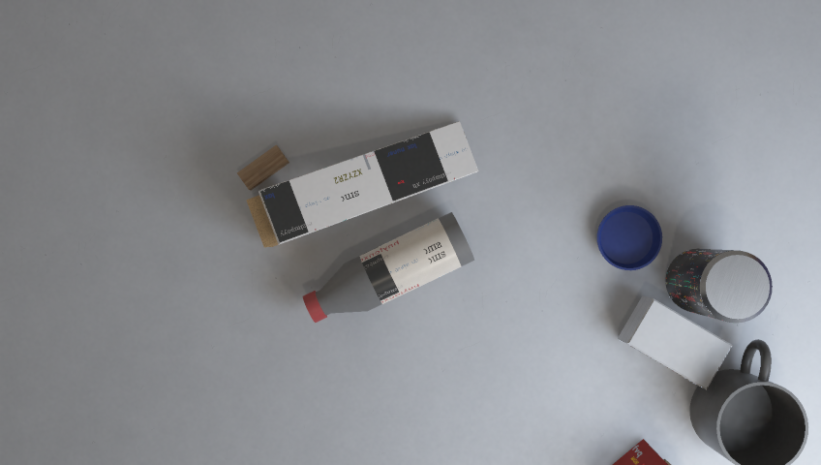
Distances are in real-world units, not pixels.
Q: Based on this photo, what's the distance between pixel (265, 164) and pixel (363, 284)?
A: 16 centimeters
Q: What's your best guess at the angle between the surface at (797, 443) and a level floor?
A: 89 degrees
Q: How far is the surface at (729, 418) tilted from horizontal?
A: 0 degrees
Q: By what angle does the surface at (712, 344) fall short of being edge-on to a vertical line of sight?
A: 90 degrees
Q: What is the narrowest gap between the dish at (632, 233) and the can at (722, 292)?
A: 2 centimeters
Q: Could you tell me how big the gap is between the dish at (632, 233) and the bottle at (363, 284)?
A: 13 centimeters
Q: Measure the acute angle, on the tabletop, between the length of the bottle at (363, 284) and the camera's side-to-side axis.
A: 25 degrees
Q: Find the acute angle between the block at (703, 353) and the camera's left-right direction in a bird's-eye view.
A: 30 degrees
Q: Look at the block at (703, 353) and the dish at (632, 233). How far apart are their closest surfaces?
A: 3 centimeters
